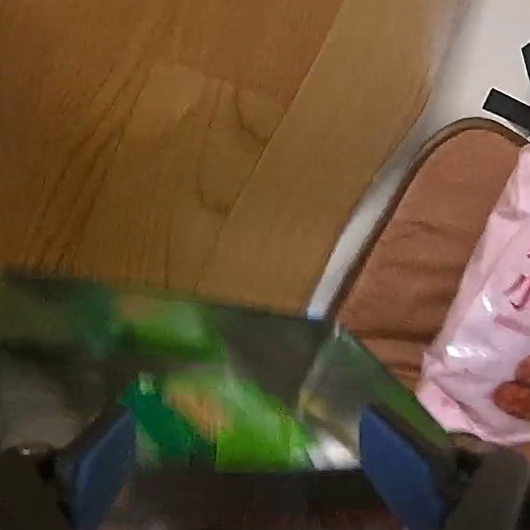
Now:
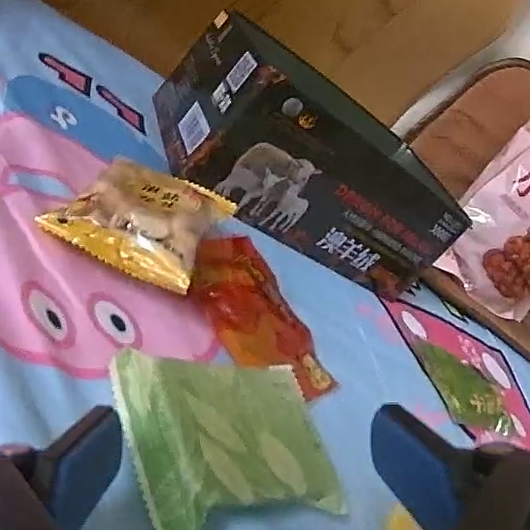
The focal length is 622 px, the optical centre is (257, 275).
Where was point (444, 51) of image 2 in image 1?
[356, 156]
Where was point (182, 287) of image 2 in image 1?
out of view
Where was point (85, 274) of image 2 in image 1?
out of view
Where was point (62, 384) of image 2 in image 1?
out of view
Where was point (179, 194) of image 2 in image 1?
out of view
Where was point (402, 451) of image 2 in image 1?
on the gripper
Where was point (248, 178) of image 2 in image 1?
out of view
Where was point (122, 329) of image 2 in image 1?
out of view
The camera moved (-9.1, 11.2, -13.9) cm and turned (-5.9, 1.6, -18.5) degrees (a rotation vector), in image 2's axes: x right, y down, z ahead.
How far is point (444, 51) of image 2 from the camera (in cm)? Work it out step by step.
Same point in image 1: (356, 156)
Lens distortion: too large to triangulate
Estimated depth ~ 52.7 cm
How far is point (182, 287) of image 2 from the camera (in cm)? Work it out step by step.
Same point in image 1: out of view, so can't triangulate
Estimated depth ~ 22.4 cm
